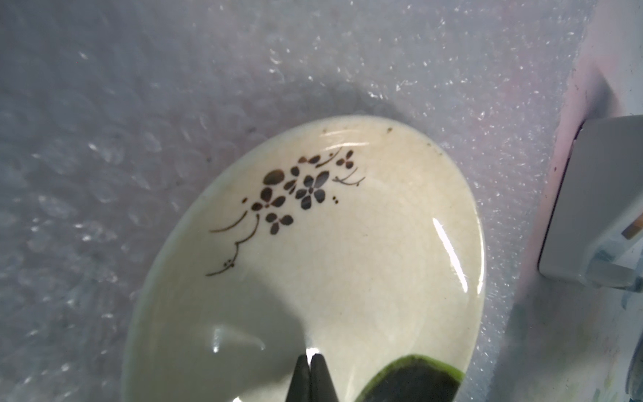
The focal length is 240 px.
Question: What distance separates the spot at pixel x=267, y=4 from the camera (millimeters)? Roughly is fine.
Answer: 80mm

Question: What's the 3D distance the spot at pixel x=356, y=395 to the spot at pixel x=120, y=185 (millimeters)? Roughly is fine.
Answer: 123mm

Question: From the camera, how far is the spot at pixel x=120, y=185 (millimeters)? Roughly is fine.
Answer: 67mm

